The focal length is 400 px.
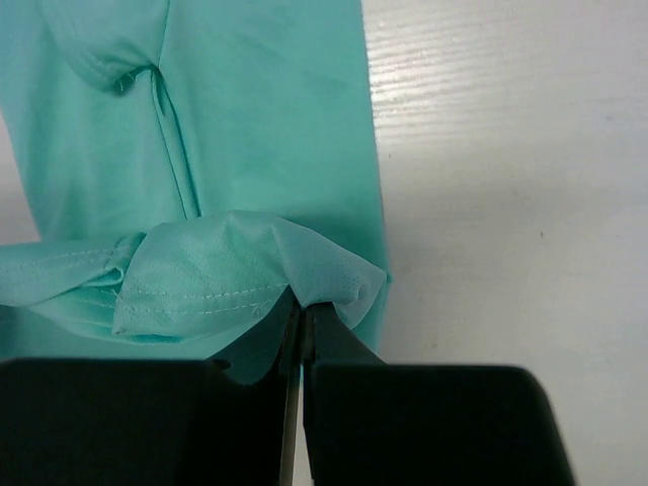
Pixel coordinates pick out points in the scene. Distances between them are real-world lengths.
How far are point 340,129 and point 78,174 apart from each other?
16.7cm

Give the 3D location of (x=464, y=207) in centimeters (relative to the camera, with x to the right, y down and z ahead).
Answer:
(7.9, -2.4, 22.3)

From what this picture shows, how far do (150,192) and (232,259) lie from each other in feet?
0.423

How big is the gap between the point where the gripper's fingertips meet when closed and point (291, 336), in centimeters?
5.4

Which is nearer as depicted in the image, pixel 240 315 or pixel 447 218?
pixel 240 315

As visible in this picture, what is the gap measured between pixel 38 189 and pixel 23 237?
0.119 feet

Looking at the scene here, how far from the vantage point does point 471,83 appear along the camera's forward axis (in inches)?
8.17

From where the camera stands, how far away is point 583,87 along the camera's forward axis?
0.202 metres

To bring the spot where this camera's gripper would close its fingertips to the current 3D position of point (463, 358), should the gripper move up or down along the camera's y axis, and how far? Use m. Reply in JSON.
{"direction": "down", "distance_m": 0.052}

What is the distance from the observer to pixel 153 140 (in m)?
0.236

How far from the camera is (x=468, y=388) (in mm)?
33

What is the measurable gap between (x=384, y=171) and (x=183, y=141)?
119 mm

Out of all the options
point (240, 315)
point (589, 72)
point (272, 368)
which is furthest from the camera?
point (589, 72)

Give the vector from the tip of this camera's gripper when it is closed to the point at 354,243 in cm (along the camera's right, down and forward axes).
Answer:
(2.4, -2.0, 8.6)

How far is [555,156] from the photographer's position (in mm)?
211

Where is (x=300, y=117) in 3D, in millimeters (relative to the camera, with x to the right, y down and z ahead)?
(-14, -74, 223)

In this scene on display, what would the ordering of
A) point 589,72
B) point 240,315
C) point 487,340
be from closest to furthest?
1. point 240,315
2. point 589,72
3. point 487,340

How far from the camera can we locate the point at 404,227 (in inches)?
9.07

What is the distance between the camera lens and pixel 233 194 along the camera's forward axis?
238mm

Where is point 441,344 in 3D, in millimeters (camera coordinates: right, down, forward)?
(73, 59, 245)

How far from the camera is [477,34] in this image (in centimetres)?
20.2

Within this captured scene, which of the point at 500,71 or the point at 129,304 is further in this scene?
the point at 500,71

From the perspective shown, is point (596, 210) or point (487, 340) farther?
point (487, 340)

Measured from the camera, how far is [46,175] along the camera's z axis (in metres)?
0.250

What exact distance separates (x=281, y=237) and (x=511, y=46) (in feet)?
0.535

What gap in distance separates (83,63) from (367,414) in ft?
0.863

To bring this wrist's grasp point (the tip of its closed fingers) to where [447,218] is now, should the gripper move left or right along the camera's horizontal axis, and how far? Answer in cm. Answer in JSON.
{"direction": "right", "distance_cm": 7.6}
